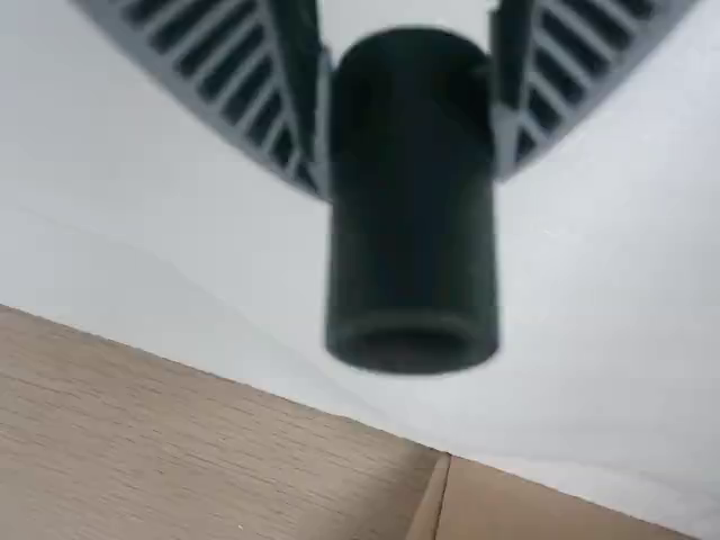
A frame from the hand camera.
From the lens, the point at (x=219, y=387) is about 232 mm away.
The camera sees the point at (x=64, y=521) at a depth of 208 mm.
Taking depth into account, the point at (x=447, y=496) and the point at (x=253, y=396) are 92 mm apart.
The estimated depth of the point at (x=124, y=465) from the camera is 218 mm.
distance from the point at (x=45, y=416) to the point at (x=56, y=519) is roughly 44 mm
